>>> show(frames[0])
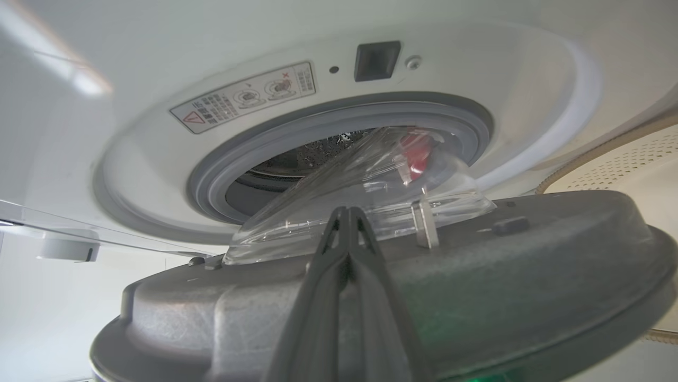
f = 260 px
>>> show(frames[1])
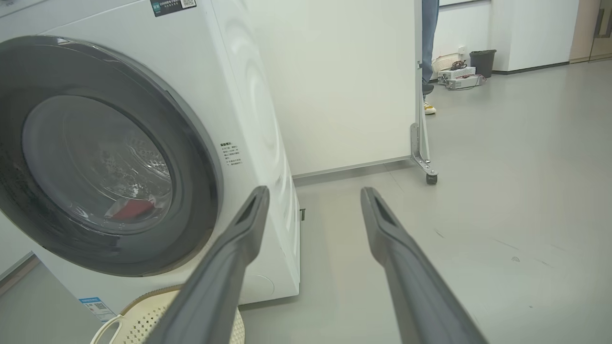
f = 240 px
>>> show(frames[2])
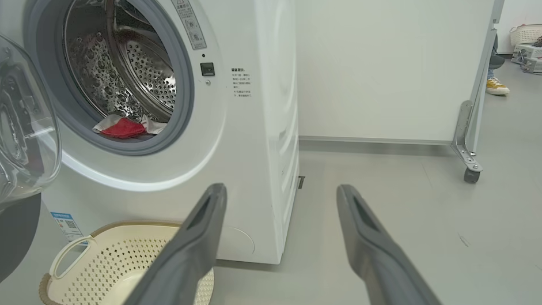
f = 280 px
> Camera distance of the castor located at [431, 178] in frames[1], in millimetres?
The castor located at [431, 178] in frames[1] sits 974mm from the camera.
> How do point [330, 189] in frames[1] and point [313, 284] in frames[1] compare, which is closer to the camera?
In the depth comparison of point [330, 189] in frames[1] and point [313, 284] in frames[1], the closer one is point [313, 284] in frames[1].
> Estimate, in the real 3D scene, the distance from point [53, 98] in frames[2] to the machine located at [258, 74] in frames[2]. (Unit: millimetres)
From point [53, 98] in frames[2] to the machine located at [258, 74] in frames[2] it is 432mm.
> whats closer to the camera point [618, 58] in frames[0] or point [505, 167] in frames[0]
Of point [618, 58] in frames[0] and point [505, 167] in frames[0], the camera is closer to point [618, 58] in frames[0].
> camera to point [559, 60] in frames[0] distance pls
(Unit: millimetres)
The distance from the camera to point [559, 60] in frames[0] is 158mm.
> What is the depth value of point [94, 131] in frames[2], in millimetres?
The distance between the camera and point [94, 131] in frames[2] comes out to 615mm.
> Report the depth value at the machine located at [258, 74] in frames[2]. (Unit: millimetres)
The machine located at [258, 74] in frames[2] is at a depth of 473mm.
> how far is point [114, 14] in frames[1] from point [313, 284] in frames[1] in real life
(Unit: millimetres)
The vector from point [313, 284] in frames[1] to point [114, 14] in frames[1] has a length of 712mm.
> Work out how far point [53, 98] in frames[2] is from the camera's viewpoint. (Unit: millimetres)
The camera is separated from point [53, 98] in frames[2] by 574mm.
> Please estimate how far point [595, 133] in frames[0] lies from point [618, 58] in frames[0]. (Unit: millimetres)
As the crow flies, point [595, 133] in frames[0] to point [618, 58] in frames[0] is 134mm.
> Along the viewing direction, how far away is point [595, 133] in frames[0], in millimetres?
From the lens, point [595, 133] in frames[0] is about 260mm away.
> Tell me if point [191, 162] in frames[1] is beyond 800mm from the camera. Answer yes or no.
No.
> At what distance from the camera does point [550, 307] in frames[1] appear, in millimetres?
The range from the camera to point [550, 307] in frames[1] is 475mm.
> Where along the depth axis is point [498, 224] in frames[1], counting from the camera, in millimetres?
Point [498, 224] in frames[1] sits 716mm from the camera.
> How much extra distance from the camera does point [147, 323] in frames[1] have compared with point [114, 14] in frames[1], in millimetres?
The depth offset of point [147, 323] in frames[1] relative to point [114, 14] in frames[1] is 253mm.
